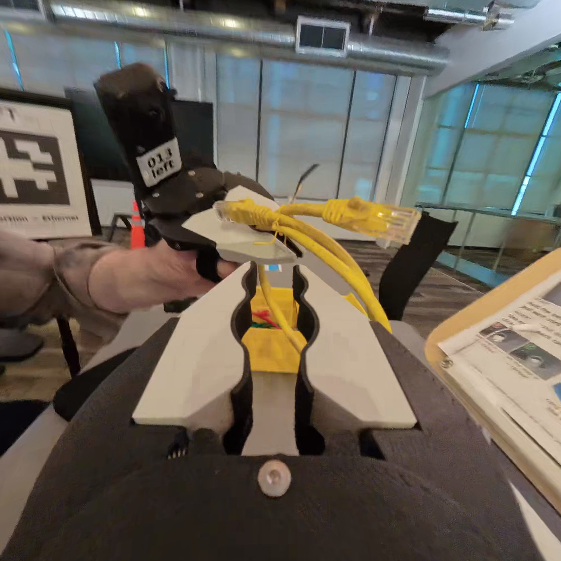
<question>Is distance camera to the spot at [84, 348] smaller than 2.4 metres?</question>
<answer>yes</answer>
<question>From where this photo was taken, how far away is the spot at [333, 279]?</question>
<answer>1.30 metres or so.</answer>
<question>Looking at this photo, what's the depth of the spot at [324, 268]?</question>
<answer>1.45 metres from the camera.</answer>
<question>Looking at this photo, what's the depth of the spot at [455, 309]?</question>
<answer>About 2.74 metres from the camera.</answer>
